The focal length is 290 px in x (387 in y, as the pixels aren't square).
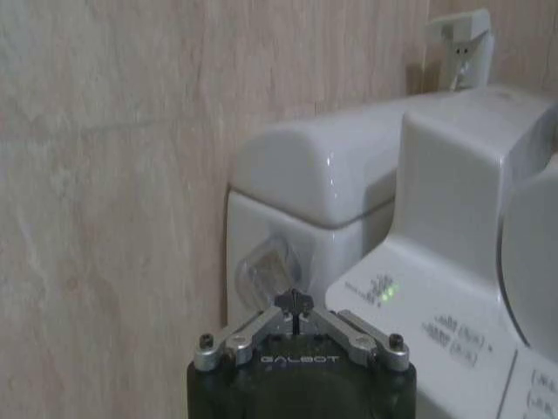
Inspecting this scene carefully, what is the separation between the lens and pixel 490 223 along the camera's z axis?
17.3cm

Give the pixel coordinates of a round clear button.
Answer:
(268, 262)

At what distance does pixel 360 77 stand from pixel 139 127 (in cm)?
42.7

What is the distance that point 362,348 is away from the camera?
118mm

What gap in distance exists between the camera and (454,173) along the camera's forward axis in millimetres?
182

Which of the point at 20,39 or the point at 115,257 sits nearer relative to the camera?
the point at 20,39

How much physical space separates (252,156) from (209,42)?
0.11 m

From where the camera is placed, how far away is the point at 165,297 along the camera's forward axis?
320 millimetres

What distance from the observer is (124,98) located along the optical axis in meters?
0.26

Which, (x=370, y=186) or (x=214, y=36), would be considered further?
(x=214, y=36)

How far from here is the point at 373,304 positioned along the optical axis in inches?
6.79

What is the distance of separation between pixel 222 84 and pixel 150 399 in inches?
11.10

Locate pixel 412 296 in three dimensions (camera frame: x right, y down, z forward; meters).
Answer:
(0.083, 0.039, 0.178)

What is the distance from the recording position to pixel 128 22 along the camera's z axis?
0.26m

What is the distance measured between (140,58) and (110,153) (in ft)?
0.24

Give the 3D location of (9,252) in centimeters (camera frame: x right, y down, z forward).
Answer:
(-21.7, 2.3, 22.5)

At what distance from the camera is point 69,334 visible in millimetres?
256

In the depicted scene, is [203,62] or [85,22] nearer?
[85,22]
